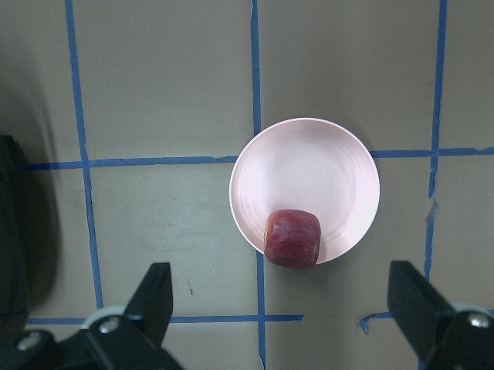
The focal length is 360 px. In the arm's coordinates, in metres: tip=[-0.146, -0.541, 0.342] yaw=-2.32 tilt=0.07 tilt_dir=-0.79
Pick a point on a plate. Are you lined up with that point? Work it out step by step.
Plate: at (307, 165)
Going straight down, the gripper lands at: (267, 177)
Error right in the image ~ 0.054 m
Error up in the image ~ 0.016 m
Image right, in the arm's axes = (cos(yaw), sin(yaw)) = (cos(-2.32), sin(-2.32)) = (-0.681, -0.732)
Image up, in the arm's axes = (-sin(yaw), cos(yaw)) = (0.732, -0.681)
Move = error right * image right + error up * image up = 0.054 * (-0.681, -0.732) + 0.016 * (0.732, -0.681) = (-0.025, -0.050) m
New position = tip + move = (-0.146, -0.541) + (-0.025, -0.050) = (-0.171, -0.591) m
Distance to move = sqrt((-0.025)**2 + (-0.050)**2) = 0.056 m
Lined up (within 0.02 m)? 0.056 >= 0.02, so no
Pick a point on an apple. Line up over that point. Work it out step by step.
Apple: at (292, 233)
Going straight down, the gripper lands at: (267, 177)
Error right in the image ~ 0.028 m
Error up in the image ~ -0.060 m
Image right, in the arm's axes = (cos(yaw), sin(yaw)) = (cos(-2.32), sin(-2.32)) = (-0.681, -0.732)
Image up, in the arm's axes = (-sin(yaw), cos(yaw)) = (0.732, -0.681)
Move = error right * image right + error up * image up = 0.028 * (-0.681, -0.732) + (-0.060) * (0.732, -0.681) = (-0.063, 0.020) m
New position = tip + move = (-0.146, -0.541) + (-0.063, 0.020) = (-0.209, -0.521) m
Distance to move = sqrt((-0.063)**2 + 0.020**2) = 0.066 m
Lined up to begin with (within 0.02 m)? 0.066 >= 0.02, so no
